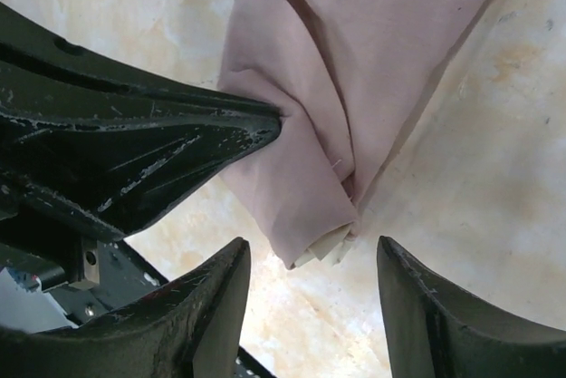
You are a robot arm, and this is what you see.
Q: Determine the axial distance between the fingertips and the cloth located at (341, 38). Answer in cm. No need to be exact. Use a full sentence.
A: Moving straight along its axis, the tool tip reaches the level of the cloth located at (341, 38) after 6 cm.
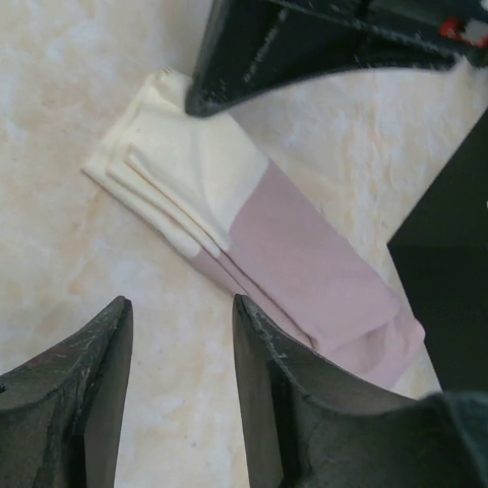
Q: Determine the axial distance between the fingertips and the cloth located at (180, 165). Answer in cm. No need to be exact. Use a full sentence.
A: Moving straight along its axis, the tool tip reaches the level of the cloth located at (180, 165) after 11 cm.
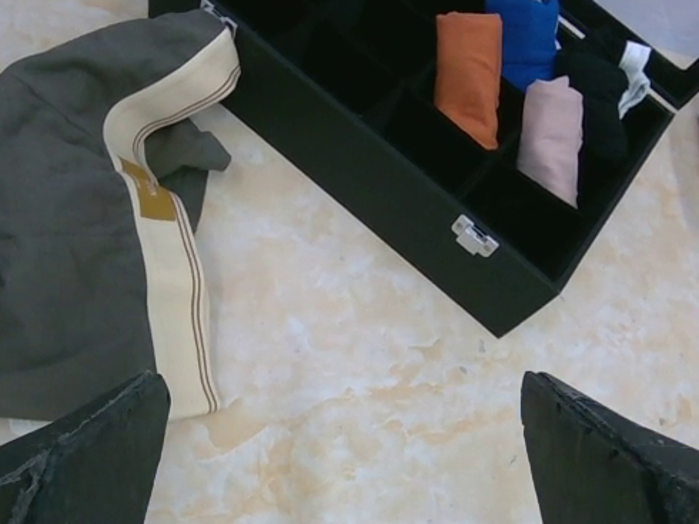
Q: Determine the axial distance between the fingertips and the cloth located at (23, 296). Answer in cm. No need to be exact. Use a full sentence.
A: Moving straight along its axis, the tool tip reaches the level of the cloth located at (23, 296) after 11 cm.
